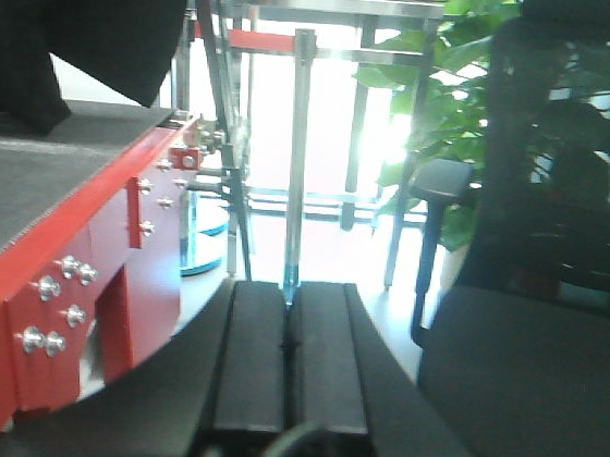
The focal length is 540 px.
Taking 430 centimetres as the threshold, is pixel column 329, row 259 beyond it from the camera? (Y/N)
N
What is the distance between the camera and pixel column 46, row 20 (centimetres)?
64.4 centimetres
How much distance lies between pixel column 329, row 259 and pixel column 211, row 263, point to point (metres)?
0.453 metres
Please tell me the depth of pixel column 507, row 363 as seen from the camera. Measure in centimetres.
83.5 centimetres
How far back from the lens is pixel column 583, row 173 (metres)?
0.987 metres
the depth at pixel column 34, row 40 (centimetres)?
62.0 centimetres
